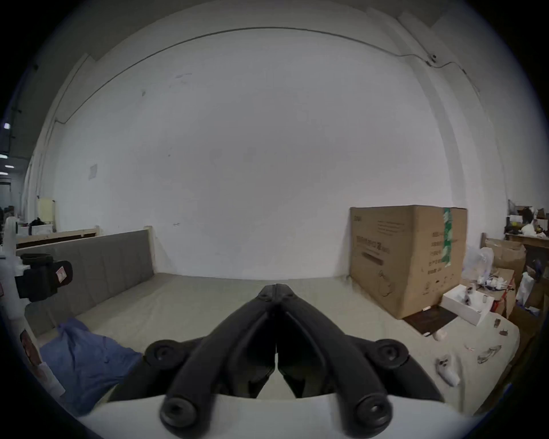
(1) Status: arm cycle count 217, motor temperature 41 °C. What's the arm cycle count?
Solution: The arm cycle count is 217.
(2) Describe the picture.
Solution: A black gripper points over a pale covered surface against a white wall, with a crumpled cloth on the left and a large carton and assorted clutter on the right.
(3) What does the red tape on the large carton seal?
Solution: The tape is green, not red.
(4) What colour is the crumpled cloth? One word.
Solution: Blue
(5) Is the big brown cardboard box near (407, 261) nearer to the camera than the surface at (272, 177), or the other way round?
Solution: big brown cardboard box near (407, 261)
